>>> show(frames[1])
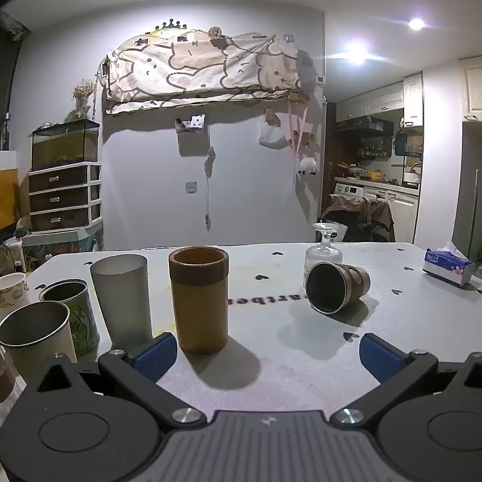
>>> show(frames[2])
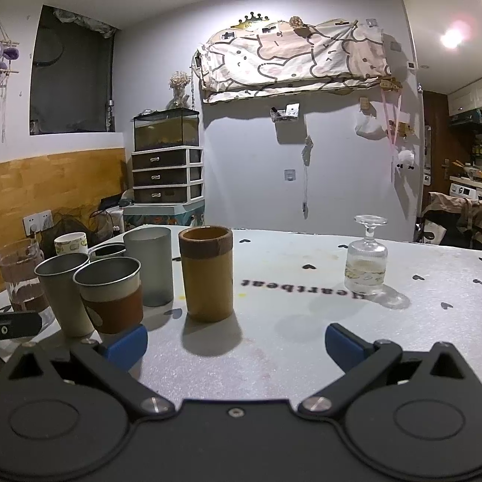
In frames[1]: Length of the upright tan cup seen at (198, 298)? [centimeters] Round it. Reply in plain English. My estimate is 14 cm.
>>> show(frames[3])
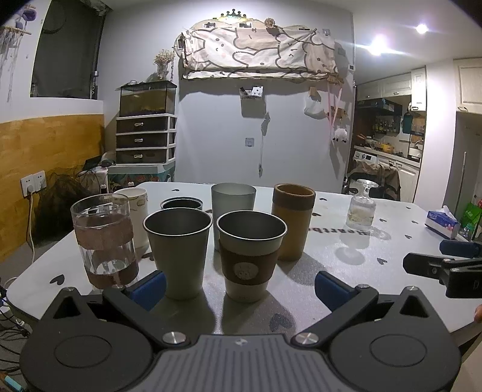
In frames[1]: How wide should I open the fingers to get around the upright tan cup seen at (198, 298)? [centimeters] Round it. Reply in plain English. Looks like 7 cm.
